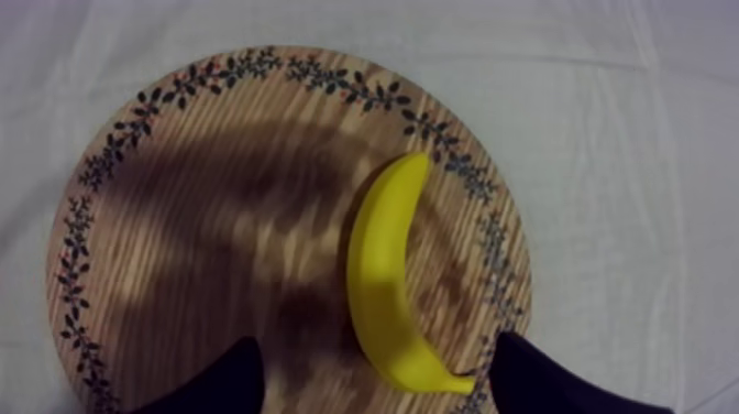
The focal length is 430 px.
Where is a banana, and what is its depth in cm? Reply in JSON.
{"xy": [406, 362], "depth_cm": 25.2}
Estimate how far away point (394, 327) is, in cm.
25.3
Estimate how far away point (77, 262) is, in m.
0.248
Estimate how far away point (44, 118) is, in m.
0.254
